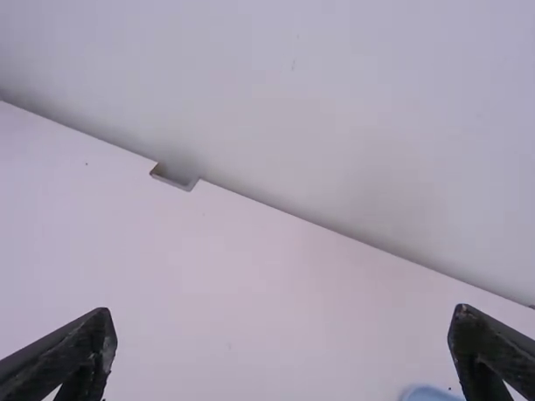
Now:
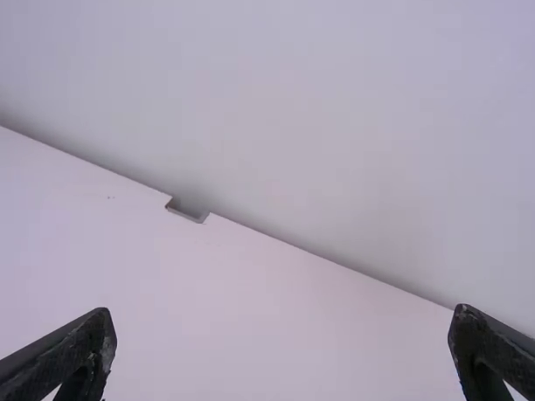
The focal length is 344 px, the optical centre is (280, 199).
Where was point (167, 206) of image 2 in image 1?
[152, 173]
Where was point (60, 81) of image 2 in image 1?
[22, 31]
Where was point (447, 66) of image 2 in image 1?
[468, 3]
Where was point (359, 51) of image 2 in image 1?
out of view
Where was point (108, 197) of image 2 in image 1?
[87, 164]
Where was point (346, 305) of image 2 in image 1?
[347, 275]
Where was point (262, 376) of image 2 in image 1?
[259, 353]
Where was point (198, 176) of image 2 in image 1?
[184, 140]
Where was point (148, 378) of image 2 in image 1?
[134, 358]
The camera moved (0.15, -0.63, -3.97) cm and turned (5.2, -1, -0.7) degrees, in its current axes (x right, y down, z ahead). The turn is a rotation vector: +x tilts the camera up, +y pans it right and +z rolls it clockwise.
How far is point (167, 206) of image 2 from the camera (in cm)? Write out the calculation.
Match in image 1: (152, 173)
Lens distortion: small
Without the rotation = (152, 173) rotated by (-5.2, 1, 0.7) degrees = (159, 203)
Parallax in x = 159 - 167 = -8 px, too small to triangulate
Estimated depth: about 53.4 cm
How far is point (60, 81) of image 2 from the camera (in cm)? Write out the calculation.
Match in image 1: (22, 31)
Lens distortion: small
Without the rotation = (22, 31) rotated by (-5.2, 1, 0.7) degrees = (43, 67)
Parallax in x = 43 - 60 = -17 px
Pixels from centre = 43 - 280 = -237 px
Depth = (focal length * move right - pixels from centre * move ahead) / parallax = (344 * 0.15 - (-237) * (-3.97)) / (-17) = (51.6 - 940.89) / (-17) = -889.29 / (-17) = 52.3 cm
